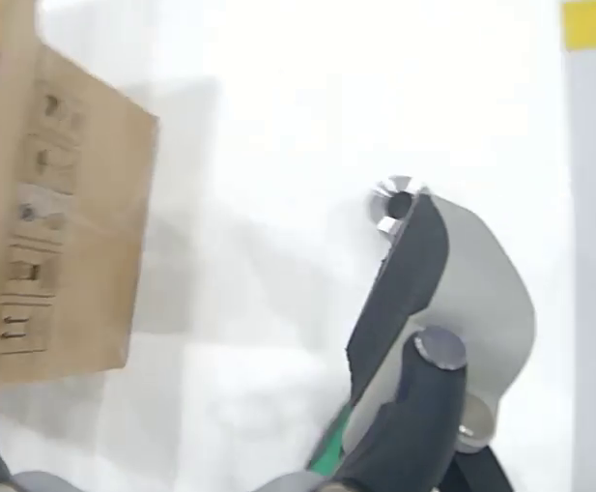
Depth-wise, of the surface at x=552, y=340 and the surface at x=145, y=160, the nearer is the surface at x=552, y=340.
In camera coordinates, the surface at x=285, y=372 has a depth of 37 cm.
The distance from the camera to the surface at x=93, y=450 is 42 cm.
